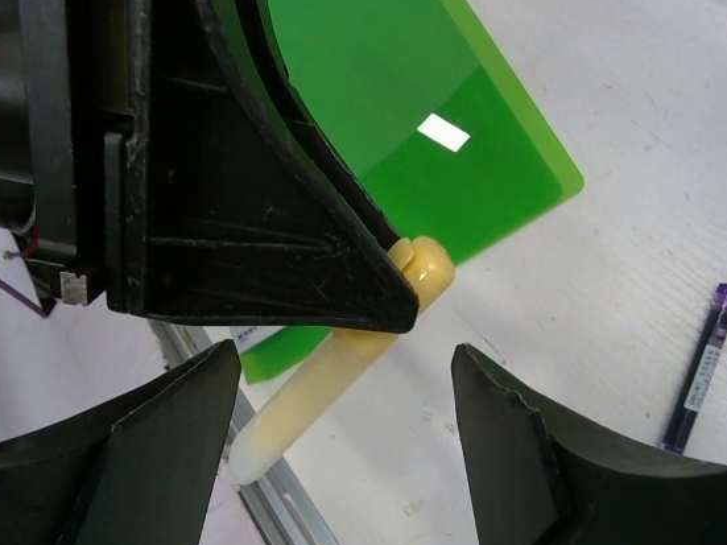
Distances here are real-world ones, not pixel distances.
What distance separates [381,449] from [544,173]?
7.27 inches

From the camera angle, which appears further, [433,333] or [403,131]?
[403,131]

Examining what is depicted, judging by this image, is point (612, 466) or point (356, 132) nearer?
point (612, 466)

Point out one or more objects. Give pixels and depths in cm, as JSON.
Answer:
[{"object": "highlighter", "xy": [321, 388], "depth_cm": 17.9}]

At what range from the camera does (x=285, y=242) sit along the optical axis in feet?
0.457

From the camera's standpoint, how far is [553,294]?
0.887ft

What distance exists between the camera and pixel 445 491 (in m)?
0.283

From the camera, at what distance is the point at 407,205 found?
1.065 ft

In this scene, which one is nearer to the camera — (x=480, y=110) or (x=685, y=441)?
(x=685, y=441)

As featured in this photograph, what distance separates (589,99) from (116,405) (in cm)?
27.4

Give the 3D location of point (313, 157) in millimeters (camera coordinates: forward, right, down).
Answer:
(144, -14, -32)

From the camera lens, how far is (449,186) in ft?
1.024

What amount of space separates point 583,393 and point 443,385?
0.075m

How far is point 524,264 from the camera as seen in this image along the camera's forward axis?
0.922 ft

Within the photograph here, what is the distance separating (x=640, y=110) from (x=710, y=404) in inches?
5.80

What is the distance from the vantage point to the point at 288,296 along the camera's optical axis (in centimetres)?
14.6

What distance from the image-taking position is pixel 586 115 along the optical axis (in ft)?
0.910

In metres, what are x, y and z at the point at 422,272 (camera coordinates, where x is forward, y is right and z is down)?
(0.159, 0.018, 0.000)
